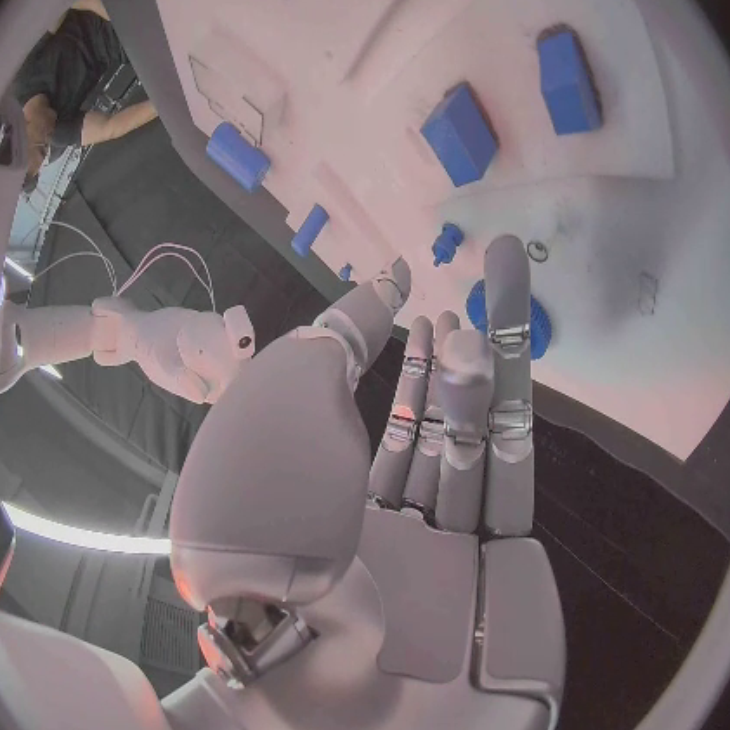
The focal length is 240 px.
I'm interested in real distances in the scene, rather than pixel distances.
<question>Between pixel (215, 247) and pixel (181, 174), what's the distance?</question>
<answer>38.7 cm</answer>
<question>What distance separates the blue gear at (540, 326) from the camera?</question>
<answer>10.7 cm</answer>
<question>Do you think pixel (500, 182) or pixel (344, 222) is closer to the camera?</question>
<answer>pixel (500, 182)</answer>
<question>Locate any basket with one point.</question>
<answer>I'd need a view that shows the basket, and this one doesn't.</answer>
